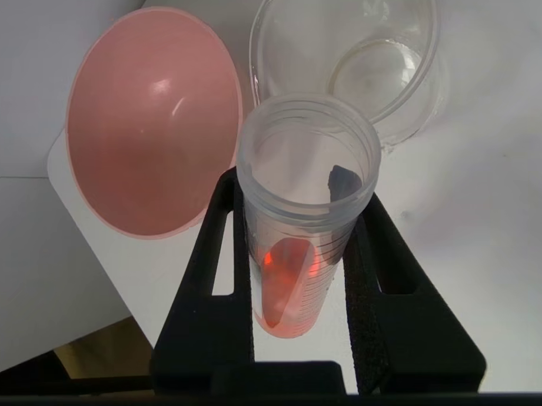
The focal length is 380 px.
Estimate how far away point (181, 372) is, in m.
0.064
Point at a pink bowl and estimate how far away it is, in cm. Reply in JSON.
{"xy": [155, 108], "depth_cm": 31.1}
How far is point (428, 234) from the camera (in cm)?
24.1
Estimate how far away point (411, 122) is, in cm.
24.2
